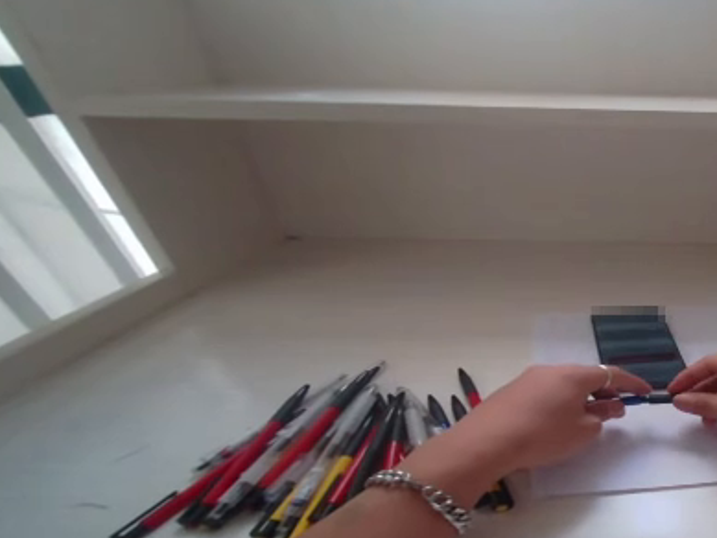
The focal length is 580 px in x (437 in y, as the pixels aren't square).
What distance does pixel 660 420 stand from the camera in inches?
14.87

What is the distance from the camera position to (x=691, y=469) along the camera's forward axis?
31.4 centimetres

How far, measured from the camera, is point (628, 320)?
0.531 metres

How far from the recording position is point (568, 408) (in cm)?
32.1

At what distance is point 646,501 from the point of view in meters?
0.304

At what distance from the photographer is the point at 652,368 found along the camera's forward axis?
0.441 metres
